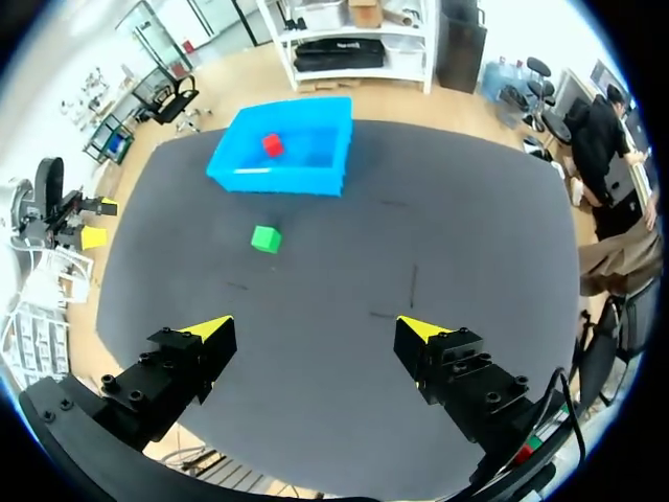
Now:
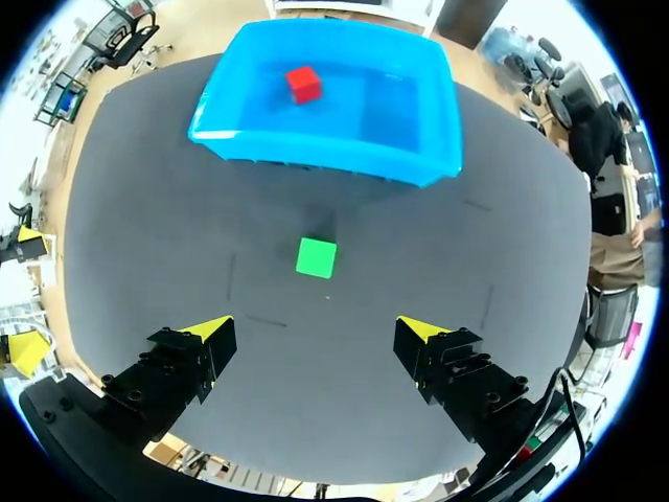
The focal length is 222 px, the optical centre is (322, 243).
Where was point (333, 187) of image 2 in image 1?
[284, 202]
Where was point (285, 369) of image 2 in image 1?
[242, 322]
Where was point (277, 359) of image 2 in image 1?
[238, 313]
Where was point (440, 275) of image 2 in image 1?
[356, 254]
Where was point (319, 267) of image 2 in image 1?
[263, 240]
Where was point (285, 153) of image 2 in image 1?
[254, 181]
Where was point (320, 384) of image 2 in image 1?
[264, 337]
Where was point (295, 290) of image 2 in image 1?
[255, 263]
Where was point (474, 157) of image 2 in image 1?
[390, 170]
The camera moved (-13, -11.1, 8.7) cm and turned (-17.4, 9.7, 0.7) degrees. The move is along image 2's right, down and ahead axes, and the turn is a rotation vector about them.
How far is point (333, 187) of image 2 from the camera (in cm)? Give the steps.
In image 1: (284, 202)
Lens distortion: small
With the camera's turn undone = (284, 202) rotated by (17.4, -9.7, -0.7) degrees = (235, 122)
Parallax in x = 235 - 333 = -98 px
Pixels from centre = 235 - 322 = -87 px
Depth = (focal length * move right - pixels from centre * move ahead) / parallax = (222 * (-13) - (-87) * 8.7) / (-98) = (-2886 - (-756.9)) / (-98) = -2129.1 / (-98) = 21.7 cm
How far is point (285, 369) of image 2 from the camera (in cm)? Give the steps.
In image 1: (242, 322)
Lens distortion: too large to triangulate
Depth by eye ~ 21.4 cm
